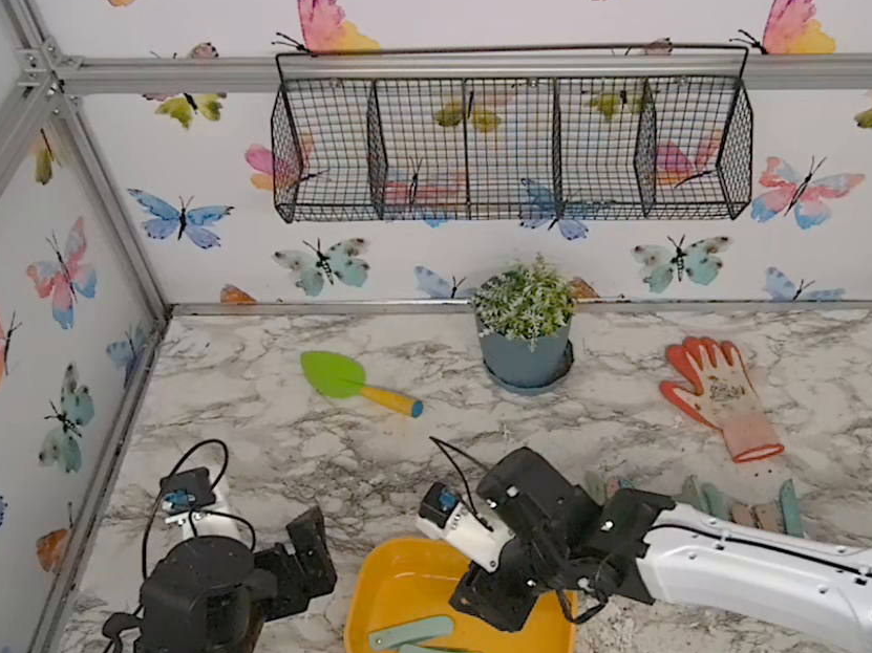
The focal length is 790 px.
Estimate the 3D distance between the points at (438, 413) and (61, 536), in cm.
51.6
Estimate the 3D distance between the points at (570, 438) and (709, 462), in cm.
18.9
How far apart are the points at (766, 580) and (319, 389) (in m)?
0.749
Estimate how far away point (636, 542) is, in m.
0.595
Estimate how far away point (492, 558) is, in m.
0.746
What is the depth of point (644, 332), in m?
1.212
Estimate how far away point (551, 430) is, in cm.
109.1
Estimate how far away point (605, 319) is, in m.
1.226
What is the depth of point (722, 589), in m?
0.550
